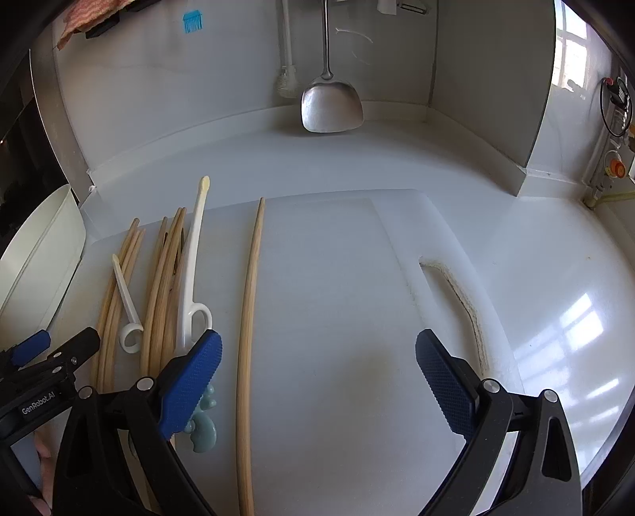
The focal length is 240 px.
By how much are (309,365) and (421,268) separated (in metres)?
0.101

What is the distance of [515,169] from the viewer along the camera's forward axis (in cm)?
23.1

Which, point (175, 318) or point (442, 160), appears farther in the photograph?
point (442, 160)

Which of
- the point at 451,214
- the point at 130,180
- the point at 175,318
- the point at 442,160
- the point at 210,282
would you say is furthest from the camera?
the point at 130,180

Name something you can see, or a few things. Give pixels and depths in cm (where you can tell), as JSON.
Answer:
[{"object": "long-handled steel spatula", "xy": [331, 105], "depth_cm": 30.2}, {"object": "glossy white bench", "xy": [536, 245]}, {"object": "longer pick", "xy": [192, 274], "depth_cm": 12.5}, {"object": "shorter pick", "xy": [125, 301], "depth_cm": 13.3}]

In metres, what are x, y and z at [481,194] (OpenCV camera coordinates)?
(0.197, -0.093, 0.240)

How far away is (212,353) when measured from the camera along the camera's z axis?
97mm

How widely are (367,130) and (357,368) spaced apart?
0.372 m

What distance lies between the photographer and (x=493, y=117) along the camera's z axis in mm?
240

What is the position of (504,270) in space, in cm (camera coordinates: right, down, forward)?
(16.2, -0.1, 16.9)

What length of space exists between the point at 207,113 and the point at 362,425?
0.484m

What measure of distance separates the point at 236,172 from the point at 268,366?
0.793 feet

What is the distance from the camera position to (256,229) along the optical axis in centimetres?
18.4

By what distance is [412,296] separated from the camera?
5.77 inches

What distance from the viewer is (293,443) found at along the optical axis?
9.7 centimetres

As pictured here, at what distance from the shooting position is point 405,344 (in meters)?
0.127

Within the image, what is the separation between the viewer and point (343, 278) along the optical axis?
156mm

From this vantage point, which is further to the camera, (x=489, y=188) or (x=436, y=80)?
(x=436, y=80)
